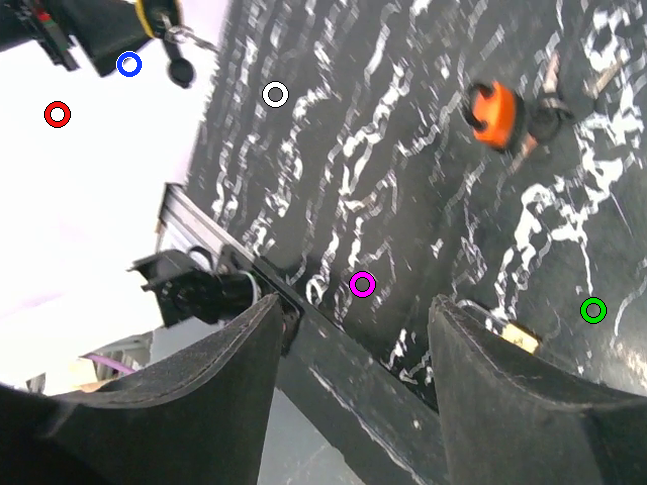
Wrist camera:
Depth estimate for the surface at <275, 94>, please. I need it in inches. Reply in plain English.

The z-distance from the camera to the surface at <275, 94> is 23.4 inches.

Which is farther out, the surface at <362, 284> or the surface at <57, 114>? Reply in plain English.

Of the surface at <362, 284> and the surface at <57, 114>, the camera is farther from the surface at <57, 114>.

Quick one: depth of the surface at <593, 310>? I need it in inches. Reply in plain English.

Relative to the camera, the surface at <593, 310> sits at a depth of 11.7 inches.

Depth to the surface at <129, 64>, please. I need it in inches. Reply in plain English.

The estimated depth of the surface at <129, 64> from the camera is 26.9 inches.

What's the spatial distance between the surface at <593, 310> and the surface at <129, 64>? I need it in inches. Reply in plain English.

A straight line from the surface at <593, 310> to the surface at <129, 64> would be 27.4 inches long.

